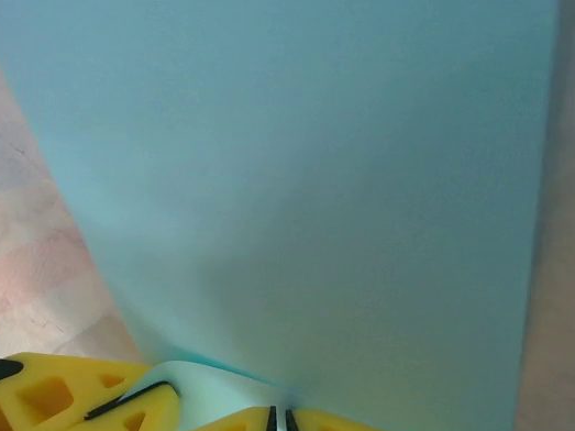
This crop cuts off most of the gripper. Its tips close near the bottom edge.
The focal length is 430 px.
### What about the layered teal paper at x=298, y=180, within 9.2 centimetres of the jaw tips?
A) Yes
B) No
A) Yes

